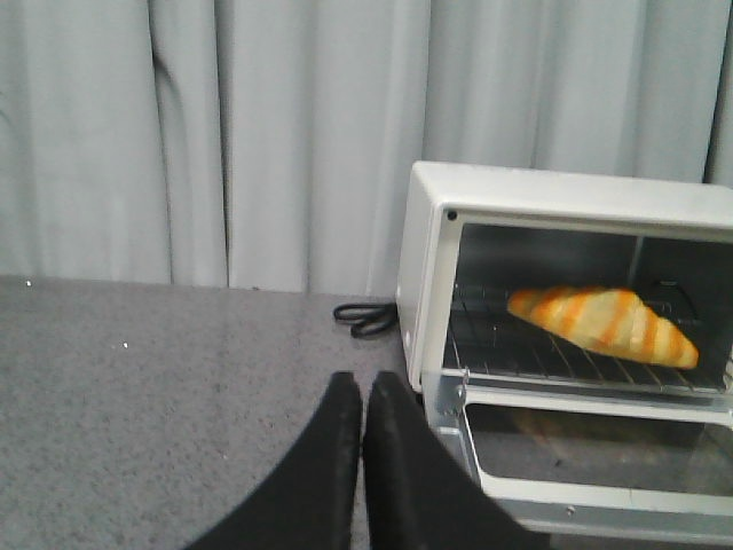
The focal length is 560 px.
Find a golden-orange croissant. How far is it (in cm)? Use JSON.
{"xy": [607, 321], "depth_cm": 46.9}
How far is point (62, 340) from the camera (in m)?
0.59
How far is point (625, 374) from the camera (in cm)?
52.2
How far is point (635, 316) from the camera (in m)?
0.47
